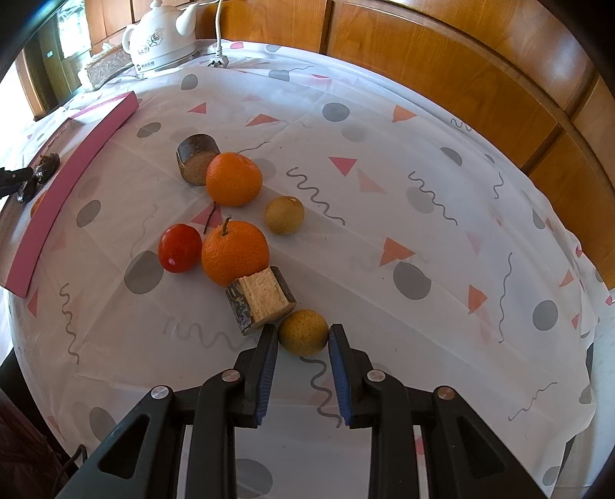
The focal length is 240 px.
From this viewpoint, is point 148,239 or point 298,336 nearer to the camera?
point 298,336

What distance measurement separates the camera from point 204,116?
0.209 metres

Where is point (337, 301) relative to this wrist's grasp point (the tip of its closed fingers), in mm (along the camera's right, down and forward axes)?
(20, -16, 16)

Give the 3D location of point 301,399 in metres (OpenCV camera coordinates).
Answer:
(-0.001, 0.074, 0.119)

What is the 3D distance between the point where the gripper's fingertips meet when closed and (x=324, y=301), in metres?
0.025

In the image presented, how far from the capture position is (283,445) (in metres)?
0.105

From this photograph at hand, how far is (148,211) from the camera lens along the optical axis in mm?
154

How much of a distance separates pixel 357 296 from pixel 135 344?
0.478 ft

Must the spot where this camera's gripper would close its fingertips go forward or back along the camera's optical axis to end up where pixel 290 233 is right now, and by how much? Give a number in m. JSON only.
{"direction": "forward", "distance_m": 0.027}

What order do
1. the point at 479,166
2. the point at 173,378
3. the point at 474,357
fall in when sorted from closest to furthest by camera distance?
the point at 173,378, the point at 474,357, the point at 479,166

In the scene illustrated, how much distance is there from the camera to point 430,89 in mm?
238

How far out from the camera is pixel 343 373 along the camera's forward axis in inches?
3.20

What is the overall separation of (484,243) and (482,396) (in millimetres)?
140

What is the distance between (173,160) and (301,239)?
14.4 centimetres

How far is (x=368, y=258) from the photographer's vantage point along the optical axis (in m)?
0.160

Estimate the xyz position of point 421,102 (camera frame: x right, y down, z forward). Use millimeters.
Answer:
(174, -243, 251)

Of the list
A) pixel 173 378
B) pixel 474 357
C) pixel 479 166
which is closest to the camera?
pixel 173 378

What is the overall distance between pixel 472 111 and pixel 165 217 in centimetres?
40.9

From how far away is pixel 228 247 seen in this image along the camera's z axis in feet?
0.384

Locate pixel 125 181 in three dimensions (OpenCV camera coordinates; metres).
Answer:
(-0.166, -0.081, 0.164)

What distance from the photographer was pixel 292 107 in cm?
22.7

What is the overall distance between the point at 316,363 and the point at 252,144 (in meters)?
0.193

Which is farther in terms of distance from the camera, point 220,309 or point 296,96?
point 296,96

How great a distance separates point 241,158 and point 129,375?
0.161m

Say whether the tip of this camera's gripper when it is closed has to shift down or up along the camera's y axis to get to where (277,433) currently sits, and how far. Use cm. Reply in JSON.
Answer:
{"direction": "down", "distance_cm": 5.6}

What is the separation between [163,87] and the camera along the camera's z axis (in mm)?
238

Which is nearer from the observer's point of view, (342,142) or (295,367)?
(295,367)
